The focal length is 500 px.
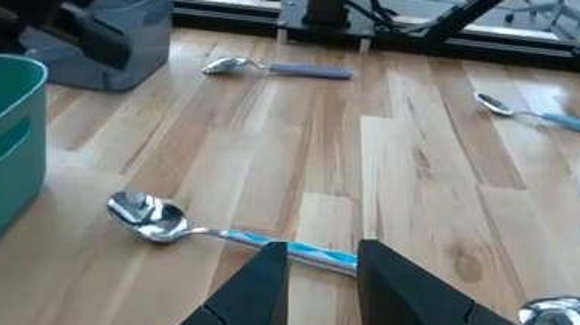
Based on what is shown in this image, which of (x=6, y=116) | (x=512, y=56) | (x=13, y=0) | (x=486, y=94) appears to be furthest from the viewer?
(x=512, y=56)

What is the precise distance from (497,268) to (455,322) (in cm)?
27.1

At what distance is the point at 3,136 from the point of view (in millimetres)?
295

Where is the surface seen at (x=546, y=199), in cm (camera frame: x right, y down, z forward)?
(19.8, 2.9, 38.7)

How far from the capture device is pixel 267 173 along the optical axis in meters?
0.384

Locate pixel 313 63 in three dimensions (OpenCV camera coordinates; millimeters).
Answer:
(28, -115, 592)

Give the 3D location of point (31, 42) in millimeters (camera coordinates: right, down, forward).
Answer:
(-242, -112, 466)

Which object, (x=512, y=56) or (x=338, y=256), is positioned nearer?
(x=338, y=256)

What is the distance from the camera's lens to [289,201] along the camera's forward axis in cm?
35.6

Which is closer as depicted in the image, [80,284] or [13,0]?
[13,0]

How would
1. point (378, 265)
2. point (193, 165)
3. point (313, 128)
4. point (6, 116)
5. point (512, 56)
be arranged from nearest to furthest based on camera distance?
point (378, 265), point (6, 116), point (193, 165), point (313, 128), point (512, 56)

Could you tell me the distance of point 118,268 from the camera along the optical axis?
0.285 meters

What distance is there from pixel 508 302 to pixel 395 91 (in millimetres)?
301

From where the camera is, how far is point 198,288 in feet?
0.910

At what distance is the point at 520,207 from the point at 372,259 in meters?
0.323

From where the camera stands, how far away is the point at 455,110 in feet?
1.696

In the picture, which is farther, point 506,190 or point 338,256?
point 506,190

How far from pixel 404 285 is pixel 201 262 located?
9.03 inches

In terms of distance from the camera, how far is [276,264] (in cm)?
9.0

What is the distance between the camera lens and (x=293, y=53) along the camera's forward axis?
61.7 centimetres

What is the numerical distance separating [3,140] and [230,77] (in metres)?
0.279

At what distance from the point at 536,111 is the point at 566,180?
139 millimetres

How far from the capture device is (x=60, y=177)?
0.356m
